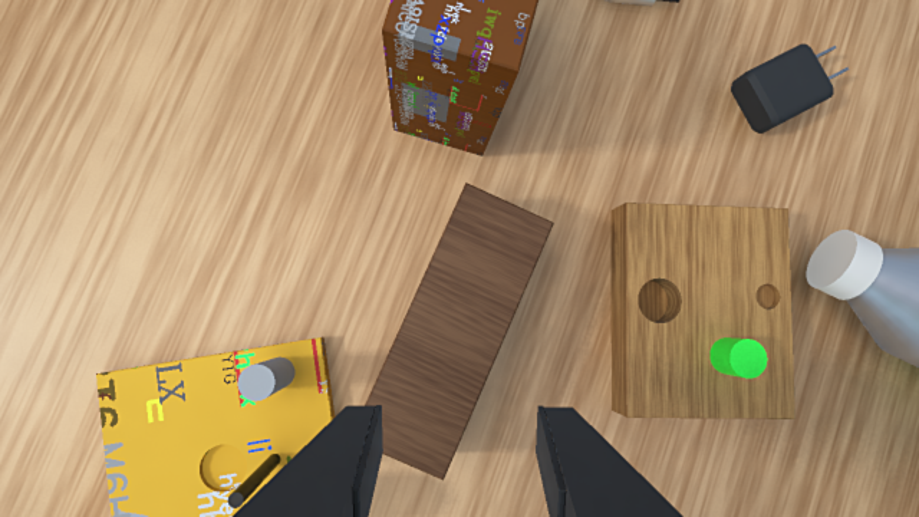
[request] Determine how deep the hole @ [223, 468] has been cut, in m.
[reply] 0.004 m
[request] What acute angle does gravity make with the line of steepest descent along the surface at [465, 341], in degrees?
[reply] 90 deg
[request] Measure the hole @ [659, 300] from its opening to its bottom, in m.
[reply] 0.015 m
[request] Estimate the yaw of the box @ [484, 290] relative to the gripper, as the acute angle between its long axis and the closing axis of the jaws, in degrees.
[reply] 66 deg
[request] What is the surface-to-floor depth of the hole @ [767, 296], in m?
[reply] 0.005 m
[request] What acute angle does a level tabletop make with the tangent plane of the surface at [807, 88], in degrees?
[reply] 0 deg
